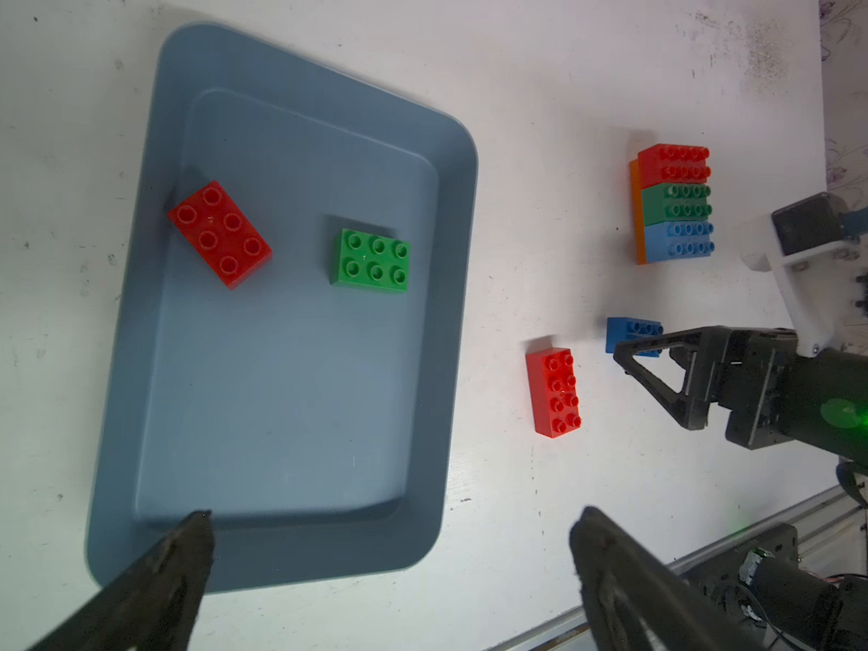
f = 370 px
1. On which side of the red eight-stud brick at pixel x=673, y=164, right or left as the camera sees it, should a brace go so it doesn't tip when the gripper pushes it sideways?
Right
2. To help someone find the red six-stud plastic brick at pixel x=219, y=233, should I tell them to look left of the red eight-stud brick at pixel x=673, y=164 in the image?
Yes
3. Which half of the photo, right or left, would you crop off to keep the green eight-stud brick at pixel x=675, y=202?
Left
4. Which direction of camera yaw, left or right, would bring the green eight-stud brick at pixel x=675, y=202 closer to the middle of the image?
Right
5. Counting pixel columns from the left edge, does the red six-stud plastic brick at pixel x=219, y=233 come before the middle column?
Yes
